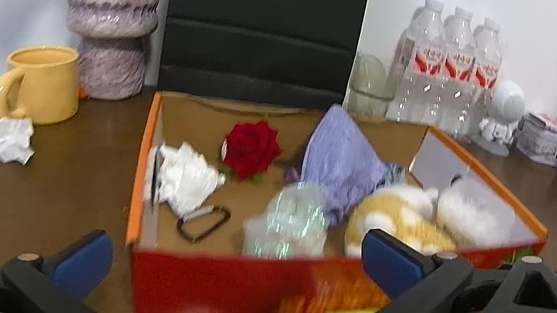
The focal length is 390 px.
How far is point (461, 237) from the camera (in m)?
0.252
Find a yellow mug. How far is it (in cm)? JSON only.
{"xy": [40, 85], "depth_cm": 42.0}
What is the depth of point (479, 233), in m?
0.241
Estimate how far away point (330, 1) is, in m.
0.475
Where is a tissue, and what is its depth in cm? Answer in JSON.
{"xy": [4, 139], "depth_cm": 36.9}
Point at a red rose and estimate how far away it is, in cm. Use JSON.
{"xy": [250, 148], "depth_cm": 37.7}
